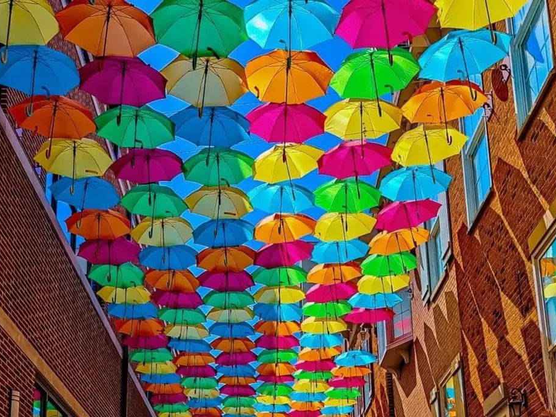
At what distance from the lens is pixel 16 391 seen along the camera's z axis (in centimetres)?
1394

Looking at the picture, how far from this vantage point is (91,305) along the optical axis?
21.6 metres

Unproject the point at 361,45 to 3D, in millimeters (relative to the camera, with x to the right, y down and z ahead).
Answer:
(1164, -2290, 12156)

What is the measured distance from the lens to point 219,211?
16.8 meters

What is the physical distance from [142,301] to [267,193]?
218 inches

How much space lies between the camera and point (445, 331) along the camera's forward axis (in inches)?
783

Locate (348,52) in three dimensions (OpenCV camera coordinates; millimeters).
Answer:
(1883, -4181, 23230)

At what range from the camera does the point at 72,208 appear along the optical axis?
1957cm

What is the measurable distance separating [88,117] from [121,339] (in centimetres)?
1373

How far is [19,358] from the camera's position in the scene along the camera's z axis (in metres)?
14.3

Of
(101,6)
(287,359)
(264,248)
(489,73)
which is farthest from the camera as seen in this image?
(287,359)

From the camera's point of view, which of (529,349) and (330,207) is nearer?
(529,349)

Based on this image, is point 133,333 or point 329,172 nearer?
point 329,172

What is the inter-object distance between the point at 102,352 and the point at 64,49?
353 inches

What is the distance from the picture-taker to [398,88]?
13.6 meters

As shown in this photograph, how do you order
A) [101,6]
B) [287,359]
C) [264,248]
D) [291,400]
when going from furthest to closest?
[291,400], [287,359], [264,248], [101,6]

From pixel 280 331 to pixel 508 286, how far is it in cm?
1108

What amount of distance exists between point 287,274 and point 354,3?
9.07 metres

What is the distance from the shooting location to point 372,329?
3108 cm

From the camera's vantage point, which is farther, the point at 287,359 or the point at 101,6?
the point at 287,359

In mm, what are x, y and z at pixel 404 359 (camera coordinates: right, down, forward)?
(3711, 4430, 25413)

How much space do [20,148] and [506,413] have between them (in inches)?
363

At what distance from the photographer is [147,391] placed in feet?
108
